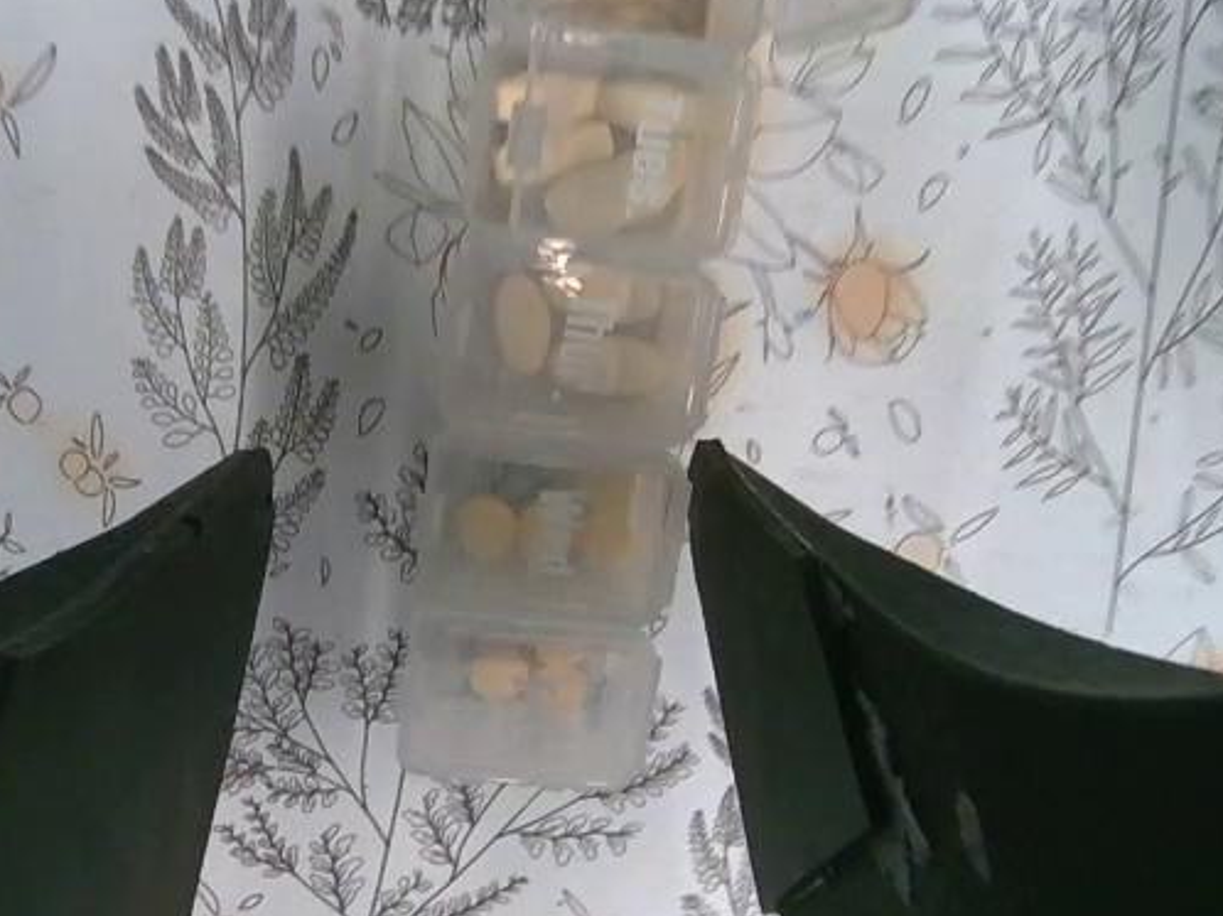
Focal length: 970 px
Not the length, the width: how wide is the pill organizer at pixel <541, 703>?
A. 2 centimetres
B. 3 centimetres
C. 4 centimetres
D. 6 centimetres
C.
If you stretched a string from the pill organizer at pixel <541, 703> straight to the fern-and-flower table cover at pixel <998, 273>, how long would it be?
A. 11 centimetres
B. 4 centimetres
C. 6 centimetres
A.
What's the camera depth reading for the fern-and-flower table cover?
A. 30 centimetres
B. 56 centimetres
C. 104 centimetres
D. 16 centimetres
D.
